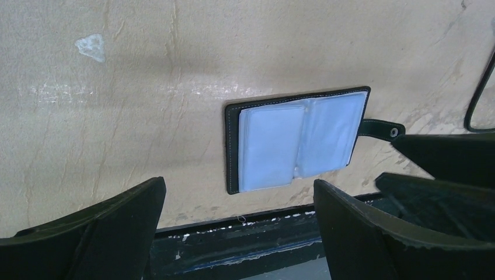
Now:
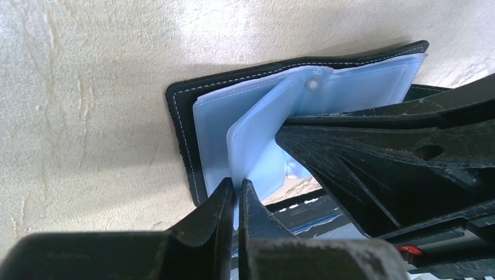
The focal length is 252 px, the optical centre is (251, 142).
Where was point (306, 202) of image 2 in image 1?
[306, 213]
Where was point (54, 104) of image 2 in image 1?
[169, 108]
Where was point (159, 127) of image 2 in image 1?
[213, 128]
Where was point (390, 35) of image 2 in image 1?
[347, 84]
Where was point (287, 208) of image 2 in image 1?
[291, 216]
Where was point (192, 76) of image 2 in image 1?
[235, 99]
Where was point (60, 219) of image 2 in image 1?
hidden
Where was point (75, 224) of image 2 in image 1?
hidden
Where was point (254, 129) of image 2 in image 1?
[266, 133]
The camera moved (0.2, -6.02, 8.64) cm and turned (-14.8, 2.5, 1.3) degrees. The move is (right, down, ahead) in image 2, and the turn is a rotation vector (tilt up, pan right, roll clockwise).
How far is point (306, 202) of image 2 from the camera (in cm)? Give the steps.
In image 1: (306, 213)
Lens distortion: small
Without the rotation = (306, 213) rotated by (14.8, -2.5, -1.3) degrees = (294, 145)
Shift in y = 145 - 202 = -57 px
Pixels from centre = 145 - 142 = 3 px
Depth = (focal length * move down - pixels from centre * move ahead) / shift = (252 * (-6.02) - 3 * 8.64) / (-57) = (-1517.04 - 25.92) / (-57) = -1542.96 / (-57) = 27.1 cm
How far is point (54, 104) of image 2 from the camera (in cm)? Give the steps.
In image 1: (169, 108)
Lens distortion: small
Without the rotation = (169, 108) rotated by (14.8, -2.5, -1.3) degrees = (149, 39)
Shift in x = 149 - 54 = 95 px
Pixels from centre = 149 - 251 = -102 px
Depth = (focal length * move right - pixels from centre * move ahead) / shift = (252 * 0.2 - (-102) * 8.64) / 95 = (50.4 - (-881.28)) / 95 = 931.68 / 95 = 9.8 cm
